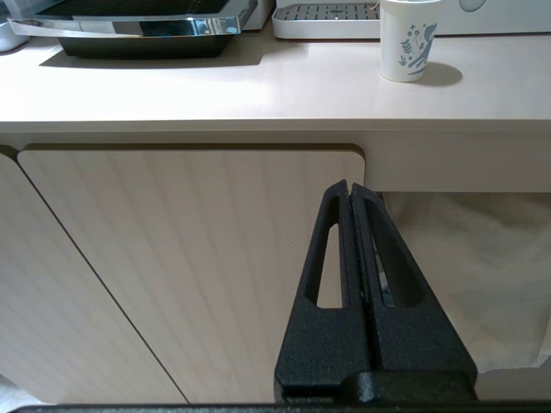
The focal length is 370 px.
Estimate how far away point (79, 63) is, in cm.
51.7
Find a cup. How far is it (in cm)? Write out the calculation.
Pixel: (410, 18)
Opposite edges: (380, 41), (433, 41)
Apparent size = 433 − 380 = 53 px
Actual size ≈ 5.8 cm
Distance = focal length × actual size / apparent size = 370 × 5.8 / 53 = 40.5 cm
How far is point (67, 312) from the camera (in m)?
0.677
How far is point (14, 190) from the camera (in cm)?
47.1
